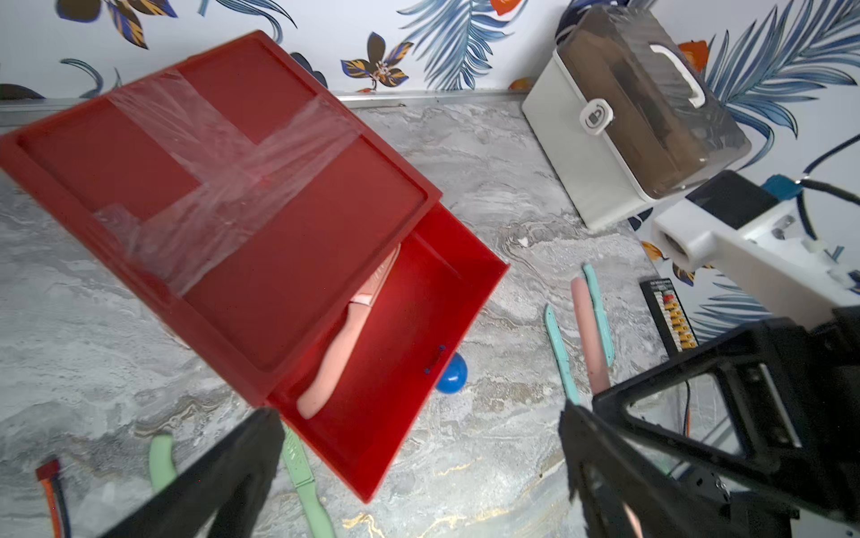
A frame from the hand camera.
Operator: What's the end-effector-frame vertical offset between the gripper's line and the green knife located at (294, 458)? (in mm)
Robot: down 249 millimeters
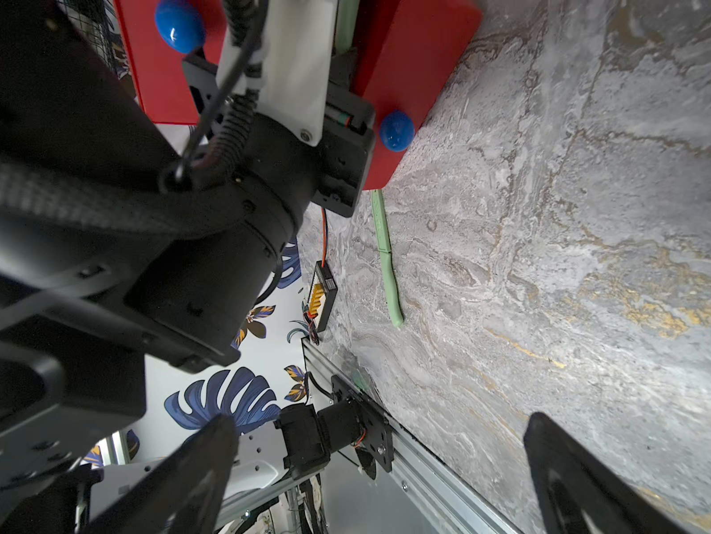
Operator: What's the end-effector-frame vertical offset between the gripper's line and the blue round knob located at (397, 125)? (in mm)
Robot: up 71 millimeters
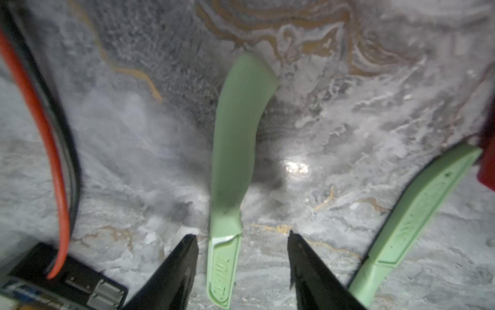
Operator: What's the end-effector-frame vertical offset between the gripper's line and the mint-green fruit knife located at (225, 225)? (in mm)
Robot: up 5 millimeters
